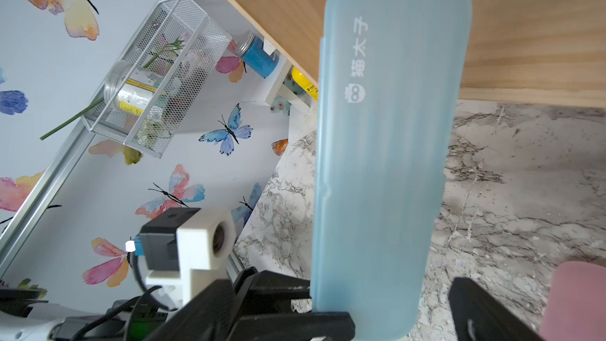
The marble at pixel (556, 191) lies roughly 320 millimeters from the fingertips.
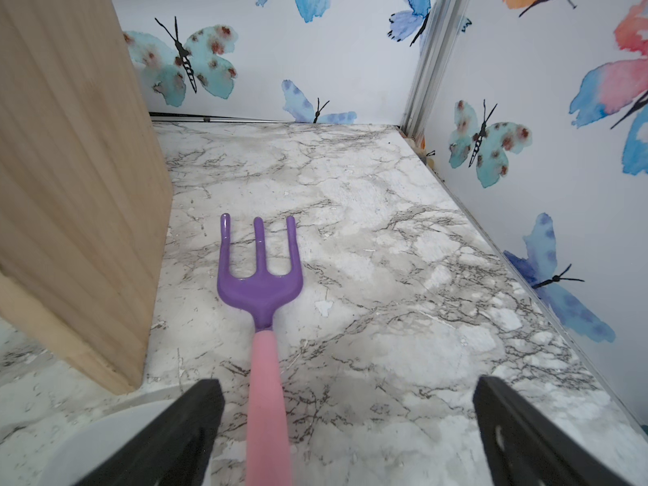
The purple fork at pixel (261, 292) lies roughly 143 millimeters from the fingertips.
